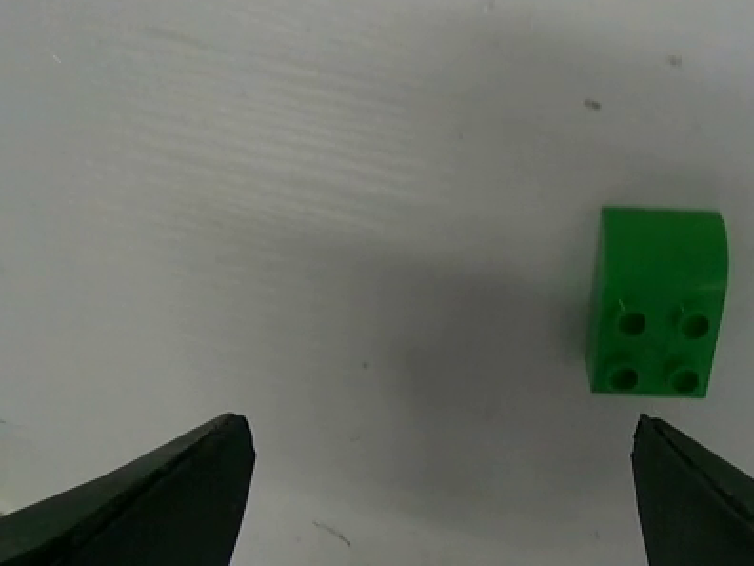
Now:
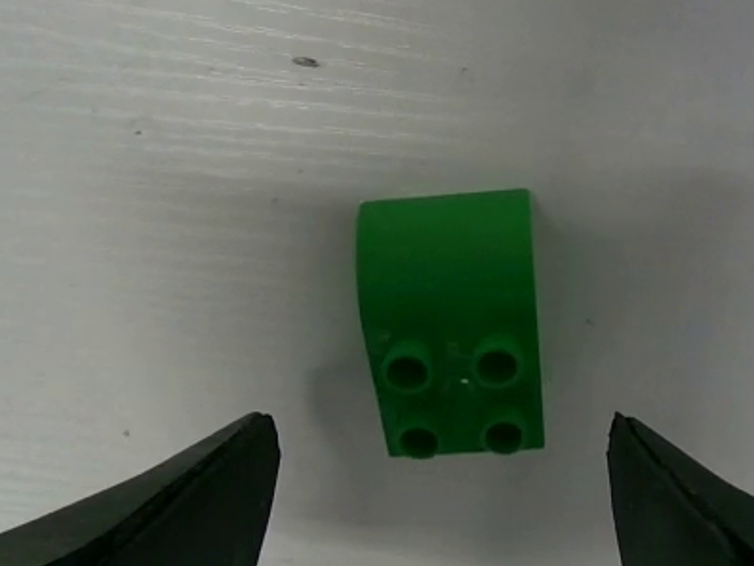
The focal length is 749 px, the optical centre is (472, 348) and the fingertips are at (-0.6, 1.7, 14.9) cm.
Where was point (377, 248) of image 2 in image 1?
[617, 242]
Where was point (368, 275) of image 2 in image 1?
[611, 258]
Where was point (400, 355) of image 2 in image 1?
[632, 311]
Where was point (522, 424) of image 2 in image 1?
[700, 373]
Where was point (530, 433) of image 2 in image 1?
[702, 381]
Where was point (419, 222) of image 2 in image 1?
[648, 226]
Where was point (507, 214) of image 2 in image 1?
[708, 227]
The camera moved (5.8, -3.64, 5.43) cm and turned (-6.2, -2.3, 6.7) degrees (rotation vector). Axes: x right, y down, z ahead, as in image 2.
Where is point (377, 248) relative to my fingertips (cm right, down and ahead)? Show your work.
Match in image 1: (617, 242)
Lens distortion: small
With the camera's turn undone = (617, 242) rotated by (6.2, 2.3, -6.7) degrees = (633, 138)
Shift in x = 633 - 377 = 256 px
Pixels from centre = 633 - 472 = 161 px
Depth = (focal length × move right - pixels from centre × move ahead) / shift = (749 × 5.8 - 161 × 5.43) / 256 = (4344.2 - 874.23) / 256 = 3469.97 / 256 = 13.6 cm
Right of the camera = (x - centre x) × depth / focal length = (377 - 472) × 13.6 / 749 = -1.7 cm
Down from the camera = (y - centre y) × depth / focal length = (248 - 348) × 13.6 / 749 = -1.8 cm
Offset = (right, down, depth) - fingertips = (-1.7, -1.8, 13.6) - (-0.6, 1.7, 14.9) = (-1.1, -3.5, -1.3) cm
Is that point where the fingertips would close? no
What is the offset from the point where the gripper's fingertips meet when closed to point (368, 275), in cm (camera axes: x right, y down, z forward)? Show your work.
Match in image 1: (611, 258)
Lens distortion: small
With the camera's turn undone = (611, 258) rotated by (6.2, 2.3, -6.7) degrees = (629, 155)
Shift in x = 629 - 368 = 261 px
Pixels from centre = 629 - 472 = 157 px
Depth = (focal length × move right - pixels from centre × move ahead) / shift = (749 × 5.8 - 157 × 5.43) / 261 = (4344.2 - 852.51) / 261 = 3491.69 / 261 = 13.4 cm
Right of the camera = (x - centre x) × depth / focal length = (368 - 472) × 13.4 / 749 = -1.9 cm
Down from the camera = (y - centre y) × depth / focal length = (275 - 348) × 13.4 / 749 = -1.3 cm
Offset = (right, down, depth) - fingertips = (-1.9, -1.3, 13.4) - (-0.6, 1.7, 14.9) = (-1.3, -3.0, -1.5) cm
Is that point where the fingertips would close? no
